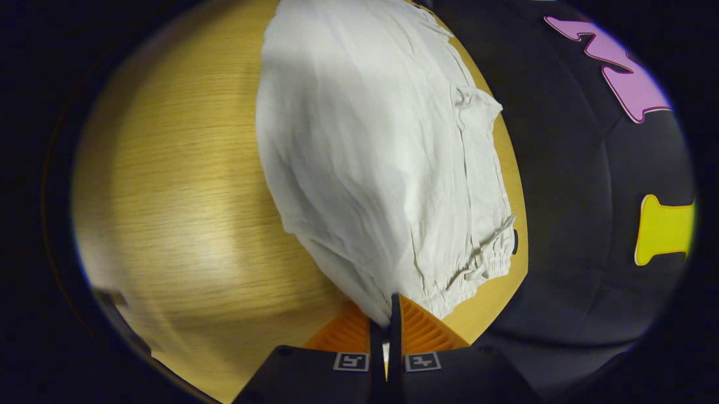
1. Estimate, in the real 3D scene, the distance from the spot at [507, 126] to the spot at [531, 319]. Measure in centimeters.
57.6 cm
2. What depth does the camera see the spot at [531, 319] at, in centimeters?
31.0 cm
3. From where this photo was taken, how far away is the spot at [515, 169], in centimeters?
37.1 cm
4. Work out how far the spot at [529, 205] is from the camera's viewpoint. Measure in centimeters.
38.2 cm
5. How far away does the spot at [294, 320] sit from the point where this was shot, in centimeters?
11.1 cm
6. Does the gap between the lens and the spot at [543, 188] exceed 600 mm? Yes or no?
no
